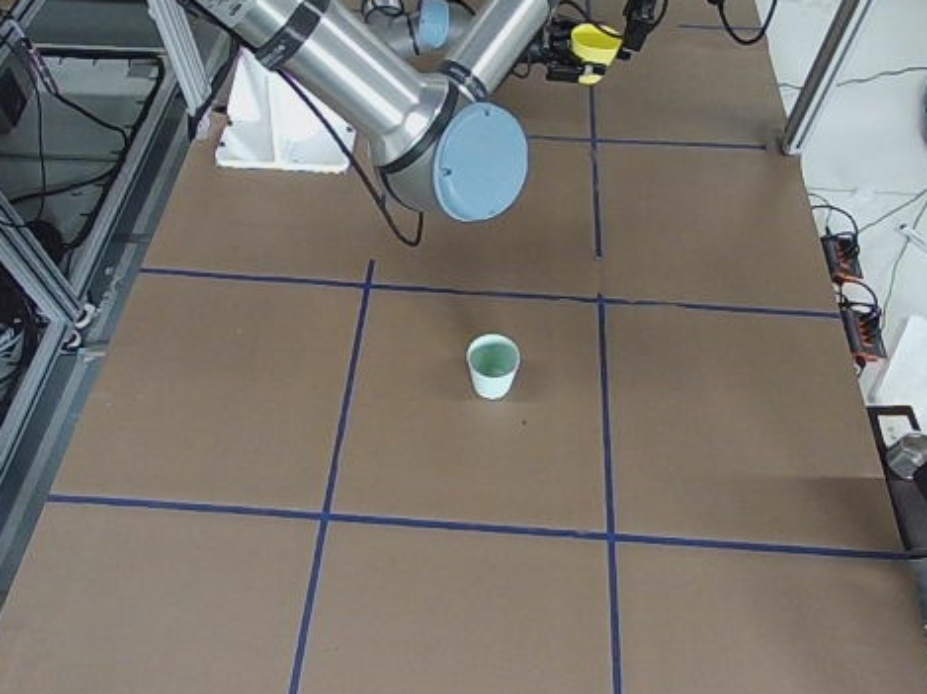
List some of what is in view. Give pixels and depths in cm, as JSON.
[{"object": "metal cup", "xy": [910, 449], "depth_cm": 109.6}, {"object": "orange black connector block", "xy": [860, 309], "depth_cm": 129.5}]
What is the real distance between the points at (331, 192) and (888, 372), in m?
1.04
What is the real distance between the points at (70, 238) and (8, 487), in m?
0.77
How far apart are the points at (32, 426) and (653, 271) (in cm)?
170.1
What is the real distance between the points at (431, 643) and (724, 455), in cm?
49.6
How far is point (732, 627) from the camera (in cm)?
93.8
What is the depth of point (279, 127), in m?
1.37
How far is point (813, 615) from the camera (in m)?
0.94
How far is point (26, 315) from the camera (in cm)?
204.7
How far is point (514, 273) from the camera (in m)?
1.27
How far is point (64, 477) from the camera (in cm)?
105.3
